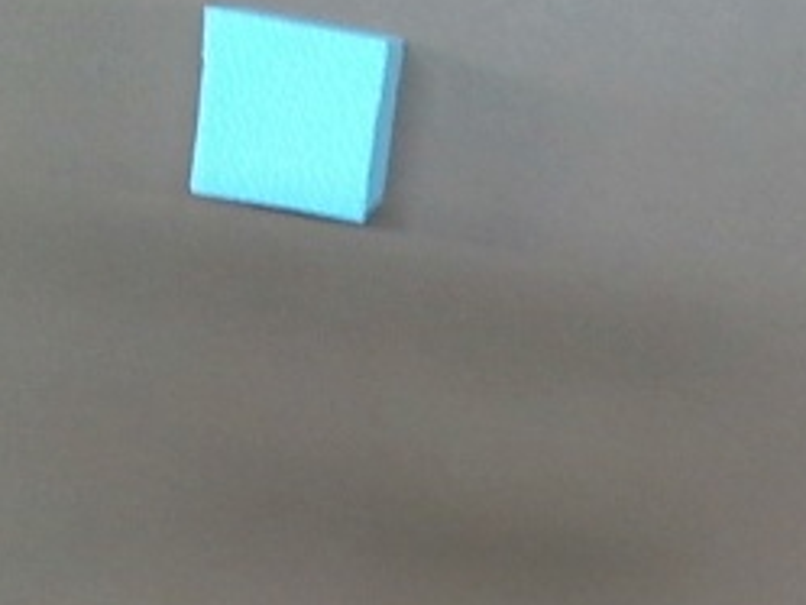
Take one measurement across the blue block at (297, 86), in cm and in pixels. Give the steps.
Actual size ≈ 6.2 cm
Edges: (277, 209), (308, 20)
Apparent size = √((308 − 277)² + (209 − 20)²) = 192 px
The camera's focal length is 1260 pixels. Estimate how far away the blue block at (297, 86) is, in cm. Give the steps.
Distance from the camera = focal length × actual size / apparent size = 1260 × 6.2 / 192 = 40.7 cm
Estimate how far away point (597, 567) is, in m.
0.54
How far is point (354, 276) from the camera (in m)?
0.49
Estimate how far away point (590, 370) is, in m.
0.51
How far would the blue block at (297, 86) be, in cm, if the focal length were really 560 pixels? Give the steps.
Distance from the camera = focal length × actual size / apparent size = 560 × 6.2 / 192 = 18.1 cm
